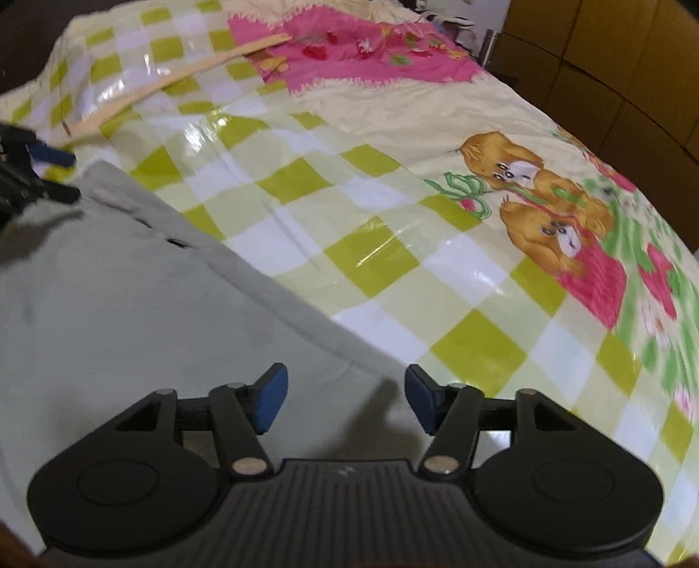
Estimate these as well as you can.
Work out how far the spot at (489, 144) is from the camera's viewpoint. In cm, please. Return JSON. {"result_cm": 47.6}
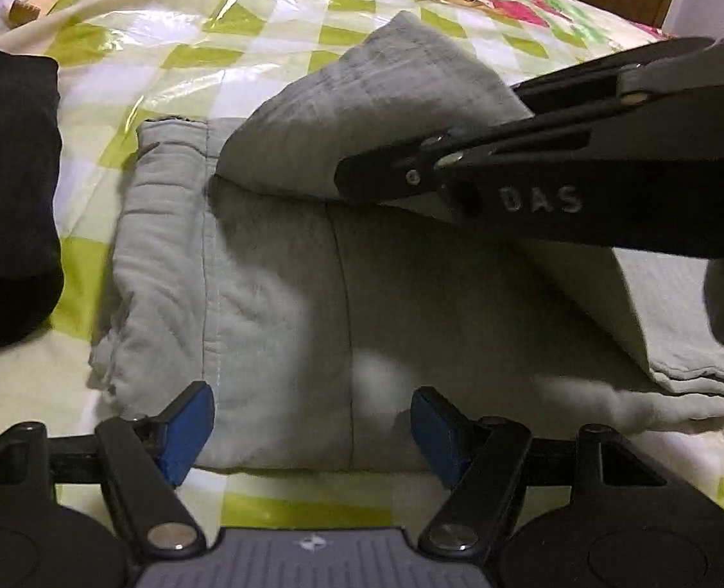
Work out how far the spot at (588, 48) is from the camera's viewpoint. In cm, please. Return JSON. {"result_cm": 59.6}
